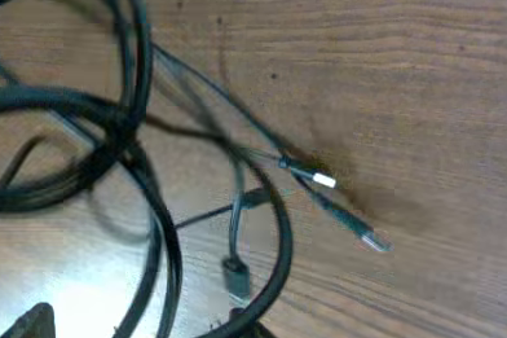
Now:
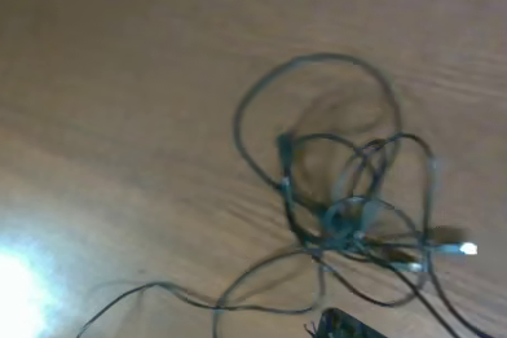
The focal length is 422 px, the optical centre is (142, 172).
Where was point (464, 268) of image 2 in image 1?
out of view
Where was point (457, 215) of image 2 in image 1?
out of view
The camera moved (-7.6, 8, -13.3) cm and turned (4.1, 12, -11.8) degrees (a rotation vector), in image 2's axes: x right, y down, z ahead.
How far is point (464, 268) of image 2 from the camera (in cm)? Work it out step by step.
In image 1: out of view, so can't triangulate
Depth by eye ≈ 33.8 cm
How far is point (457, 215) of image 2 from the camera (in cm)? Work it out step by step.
In image 1: out of view, so can't triangulate
Depth by eye ≈ 34.4 cm
